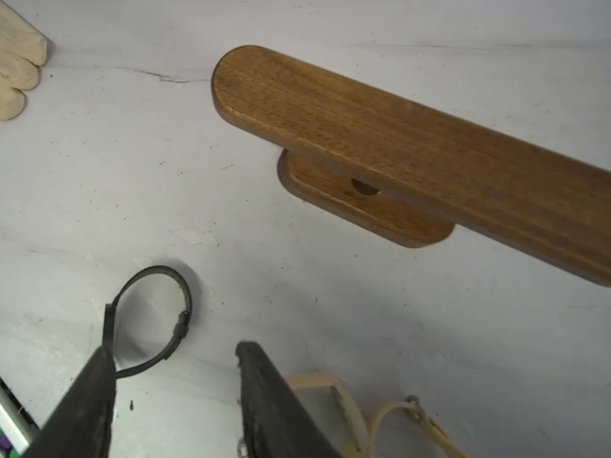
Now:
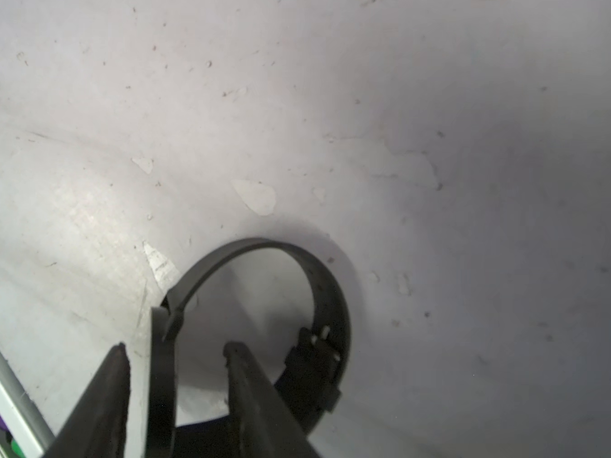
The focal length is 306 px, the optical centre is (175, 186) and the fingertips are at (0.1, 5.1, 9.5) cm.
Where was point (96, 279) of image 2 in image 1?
[65, 323]
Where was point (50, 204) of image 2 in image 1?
[38, 287]
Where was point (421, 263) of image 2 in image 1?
[217, 280]
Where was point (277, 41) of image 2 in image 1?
[145, 193]
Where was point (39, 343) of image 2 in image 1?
[31, 372]
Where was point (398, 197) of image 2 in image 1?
[203, 252]
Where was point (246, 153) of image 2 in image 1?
[137, 244]
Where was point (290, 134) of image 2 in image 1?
[155, 232]
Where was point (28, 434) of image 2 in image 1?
[22, 440]
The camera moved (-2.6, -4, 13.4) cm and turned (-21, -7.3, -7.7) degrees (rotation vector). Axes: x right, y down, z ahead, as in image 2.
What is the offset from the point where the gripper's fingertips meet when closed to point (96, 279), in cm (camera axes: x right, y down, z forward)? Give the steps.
Match in image 1: (65, 323)
Lens distortion: small, but non-square pixels can throw off triangulation
Estimated depth: about 12.9 cm
Right of the camera: about -3.3 cm
Down from the camera: about 3.7 cm
From the fingertips = (right, down, depth) - fingertips = (-3.3, 3.7, 12.9) - (0.1, 5.1, 9.5) = (-3.4, -1.4, 3.4) cm
Between the fingers? no
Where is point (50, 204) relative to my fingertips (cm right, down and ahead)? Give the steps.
Match in image 1: (38, 287)
Lens distortion: small, but non-square pixels can throw off triangulation
Estimated depth: about 13.4 cm
Right of the camera = (x - centre x) * depth / focal length = (50 - 175) * 13.4 / 306 = -5.5 cm
Down from the camera = (y - centre y) * depth / focal length = (204 - 186) * 13.4 / 306 = 0.8 cm
From the fingertips = (right, down, depth) - fingertips = (-5.5, 0.8, 13.4) - (0.1, 5.1, 9.5) = (-5.6, -4.3, 3.9) cm
Between the fingers? no
